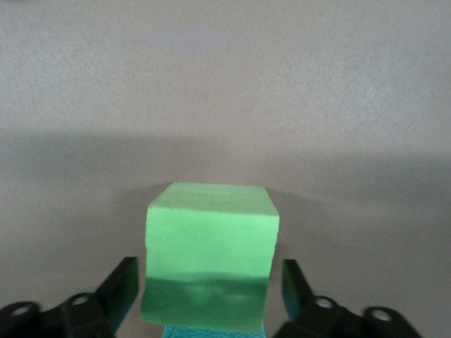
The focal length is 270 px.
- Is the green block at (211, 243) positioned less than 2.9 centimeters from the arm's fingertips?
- No
